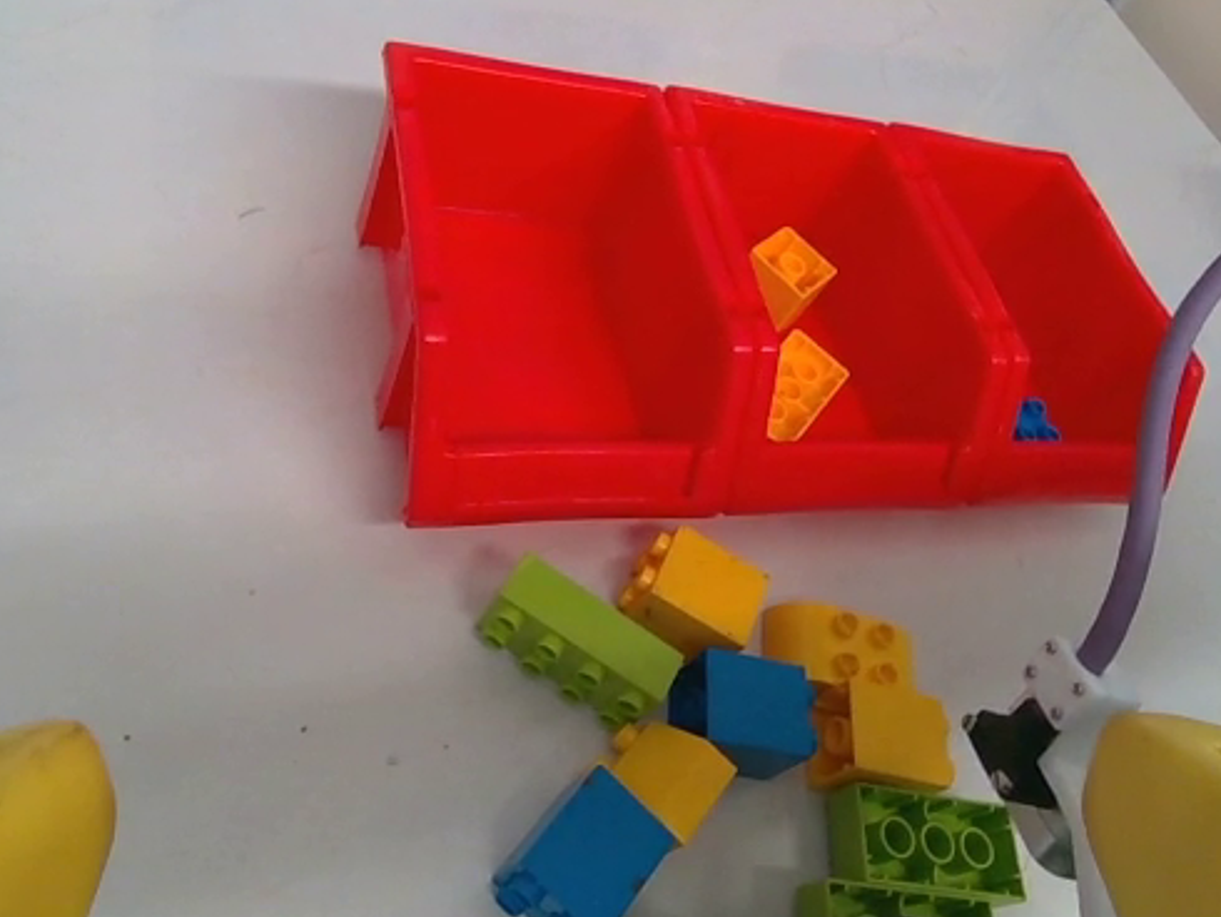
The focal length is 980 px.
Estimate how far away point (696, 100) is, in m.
0.418
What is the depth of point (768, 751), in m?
0.319
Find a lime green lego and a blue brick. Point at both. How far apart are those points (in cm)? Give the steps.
Lime green lego: pixel (564, 636), depth ≈ 31.4 cm
Blue brick: pixel (596, 843), depth ≈ 28.1 cm
Difference across the image ≈ 5.3 cm
Depth difference = 31.4 − 28.1 = 3.3 cm
Straight-line distance = √(difference across the image² + depth difference²) = √(5.3² + 3.3²) = 6.2 cm
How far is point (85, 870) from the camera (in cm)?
9.1
